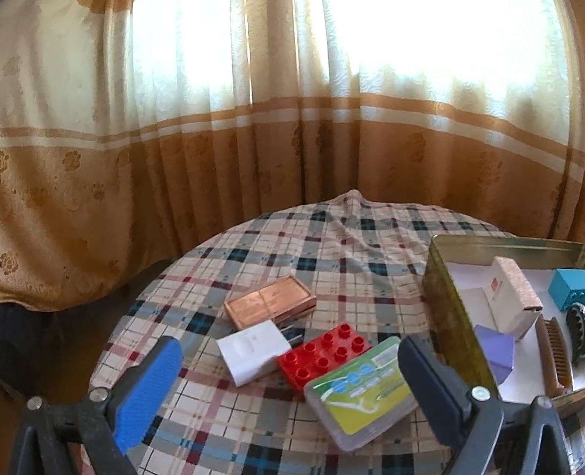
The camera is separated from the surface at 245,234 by 34.6 centimetres.
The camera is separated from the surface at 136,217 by 105.7 centimetres.
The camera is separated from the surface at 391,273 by 27.4 centimetres.
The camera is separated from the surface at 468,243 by 24.0 centimetres.
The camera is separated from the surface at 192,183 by 92.1 centimetres.
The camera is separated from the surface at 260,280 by 27.0 centimetres.
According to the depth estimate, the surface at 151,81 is 82.8 centimetres from the camera.
